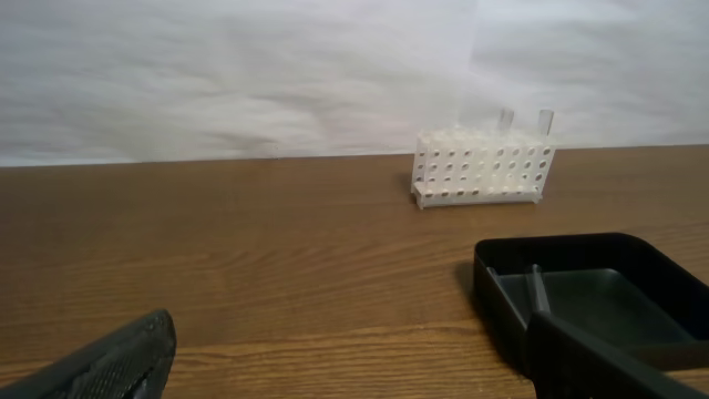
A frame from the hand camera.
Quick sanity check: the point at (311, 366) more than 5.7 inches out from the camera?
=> Yes.
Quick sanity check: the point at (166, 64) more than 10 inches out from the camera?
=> Yes.
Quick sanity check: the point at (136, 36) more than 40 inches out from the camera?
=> No.
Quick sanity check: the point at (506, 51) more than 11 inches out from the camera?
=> Yes.
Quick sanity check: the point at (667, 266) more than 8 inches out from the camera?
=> Yes.
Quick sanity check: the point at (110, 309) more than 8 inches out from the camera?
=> Yes.
